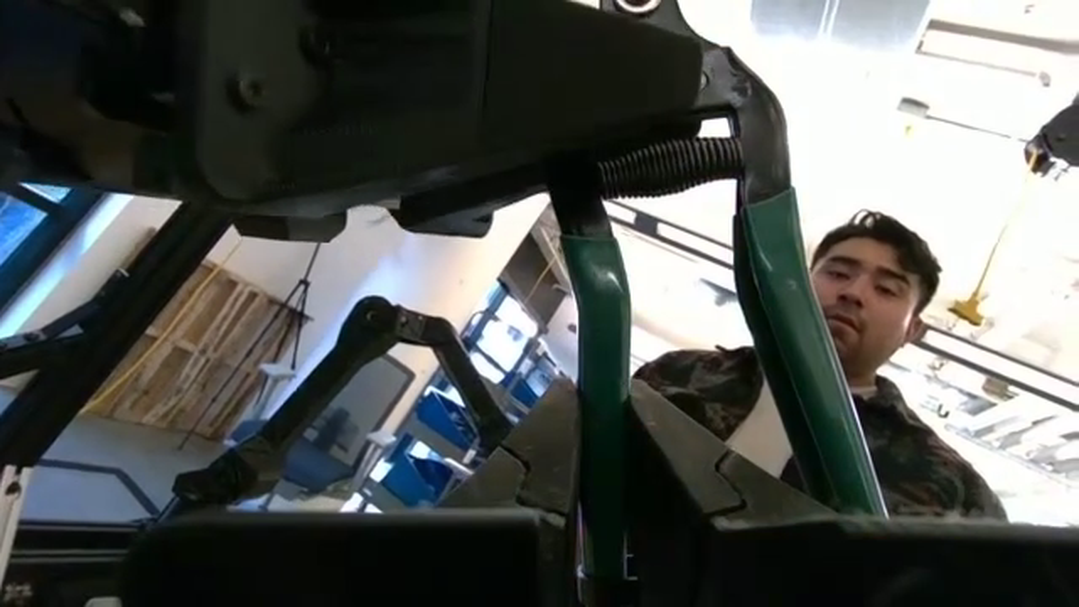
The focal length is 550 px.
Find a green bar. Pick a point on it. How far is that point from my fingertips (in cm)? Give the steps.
Where the fingertips would meet: at (595, 404), depth: about 11.0 cm
Green bar: at (799, 361), depth: about 9.2 cm
Ahead = object depth - fingertip depth = 9.2 - 11.0 = -1.8 cm
Right of the fingertips: about 3.3 cm
Down from the fingertips: about -1.0 cm
Distance = sqrt(ahead^2 + right^2 + down^2) = sqrt((-1.8)^2 + 3.3^2 + (-1.0)^2) = 3.9 cm
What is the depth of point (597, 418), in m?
0.092
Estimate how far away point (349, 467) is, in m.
2.746
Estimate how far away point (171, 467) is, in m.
2.956
